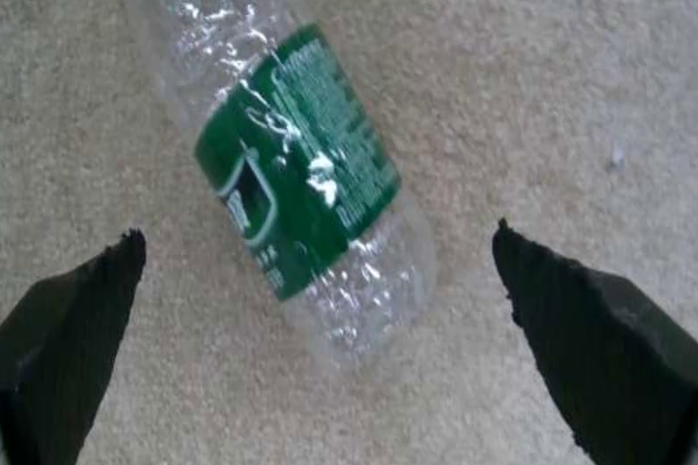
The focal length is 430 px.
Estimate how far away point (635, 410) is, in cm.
7.8
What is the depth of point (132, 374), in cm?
19.6
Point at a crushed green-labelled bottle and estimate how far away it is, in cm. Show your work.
Pixel: (287, 187)
Opposite edges: (201, 167), (351, 85)
Apparent size = √((351 − 201)² + (167 − 85)²) = 171 px
True size ≈ 5.9 cm
Distance = focal length × true size ÷ apparent size = 430 × 5.9 ÷ 171 = 14.8 cm
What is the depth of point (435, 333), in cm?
21.8
